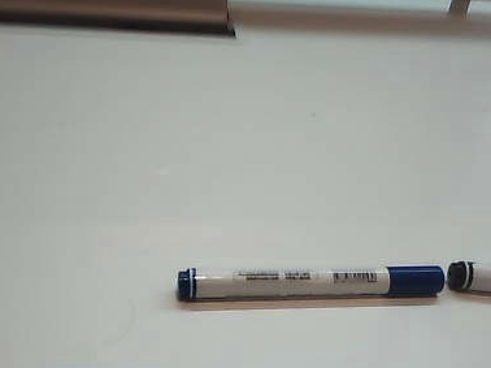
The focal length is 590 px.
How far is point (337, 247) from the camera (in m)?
0.355
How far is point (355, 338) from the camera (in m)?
0.295
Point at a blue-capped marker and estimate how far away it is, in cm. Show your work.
Location: (396, 281)
Edge pixels: (177, 284), (444, 281)
Apparent size = sqrt((444 - 177)^2 + (284 - 281)^2) = 267 px
Physical size ≈ 14.5 cm
Depth = focal length * physical size / apparent size = 590 * 14.5 / 267 = 32.0 cm
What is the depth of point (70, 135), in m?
0.439
